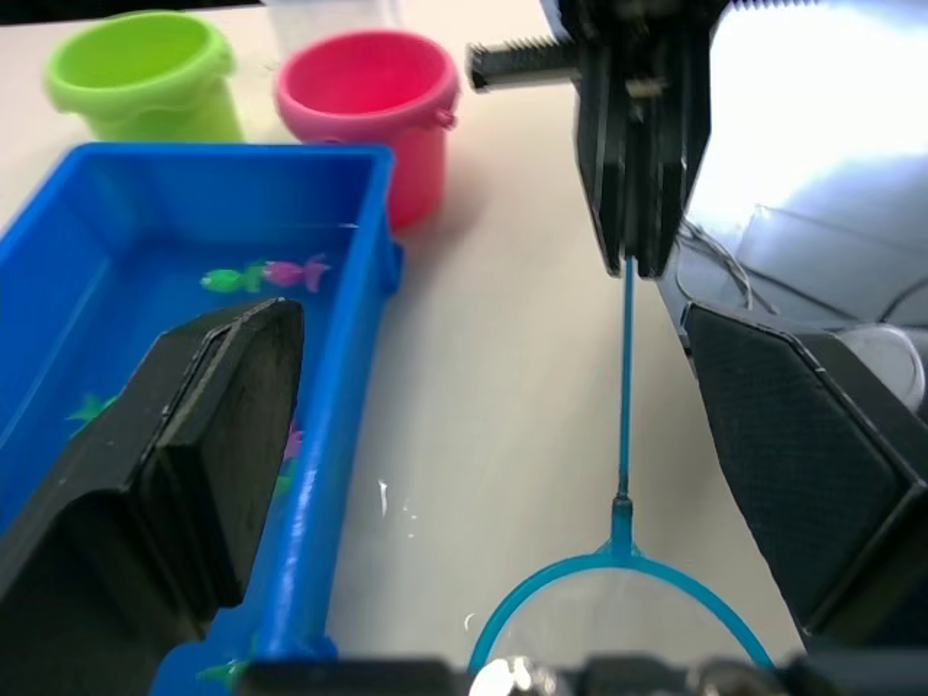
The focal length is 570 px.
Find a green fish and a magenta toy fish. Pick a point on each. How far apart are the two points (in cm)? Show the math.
Green fish: pixel (224, 279), depth ≈ 34.8 cm
Magenta toy fish: pixel (284, 274), depth ≈ 34.9 cm
Offset in the image plane ≈ 3.7 cm
Depth offset = 34.9 - 34.8 = 0.1 cm
Straight-line distance = √(offset in the image plane² + depth offset²) = √(3.7² + 0.1²) = 3.7 cm
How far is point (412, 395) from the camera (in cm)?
31.5
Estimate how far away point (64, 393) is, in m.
0.301
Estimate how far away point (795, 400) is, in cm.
7.0
